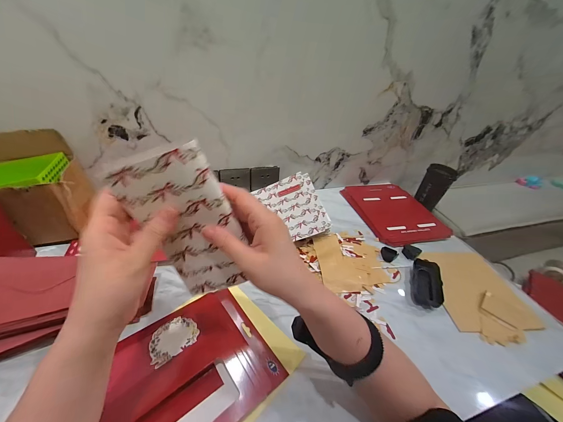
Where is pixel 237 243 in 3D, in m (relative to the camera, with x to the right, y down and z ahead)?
(-0.045, 0.033, 0.240)

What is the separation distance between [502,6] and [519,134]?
498 millimetres

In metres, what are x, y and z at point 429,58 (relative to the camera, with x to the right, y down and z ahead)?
(0.385, -0.396, 0.618)

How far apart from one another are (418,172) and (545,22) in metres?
0.485

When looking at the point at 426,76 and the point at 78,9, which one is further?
the point at 426,76

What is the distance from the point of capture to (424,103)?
0.712 metres

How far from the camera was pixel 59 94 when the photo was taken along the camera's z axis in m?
0.450

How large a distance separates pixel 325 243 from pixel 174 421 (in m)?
0.407

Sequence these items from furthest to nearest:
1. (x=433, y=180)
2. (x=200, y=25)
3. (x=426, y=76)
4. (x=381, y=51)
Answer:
(x=433, y=180) → (x=426, y=76) → (x=381, y=51) → (x=200, y=25)

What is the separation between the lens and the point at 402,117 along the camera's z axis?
0.703 m

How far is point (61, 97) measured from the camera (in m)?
0.453

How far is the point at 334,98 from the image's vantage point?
2.067ft

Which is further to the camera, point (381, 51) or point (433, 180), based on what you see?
point (433, 180)

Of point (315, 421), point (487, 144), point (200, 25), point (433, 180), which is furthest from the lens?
point (487, 144)

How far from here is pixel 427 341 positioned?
426 millimetres

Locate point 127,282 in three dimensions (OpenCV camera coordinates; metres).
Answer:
(-0.132, 0.061, 0.205)

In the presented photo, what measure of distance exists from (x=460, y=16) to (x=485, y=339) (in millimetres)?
716

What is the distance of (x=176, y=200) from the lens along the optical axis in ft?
0.741

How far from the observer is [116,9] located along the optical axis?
427 mm

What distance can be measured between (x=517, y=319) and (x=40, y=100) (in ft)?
3.270

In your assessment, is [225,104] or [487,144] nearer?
[225,104]

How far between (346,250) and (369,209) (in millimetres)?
208

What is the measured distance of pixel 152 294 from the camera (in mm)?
429
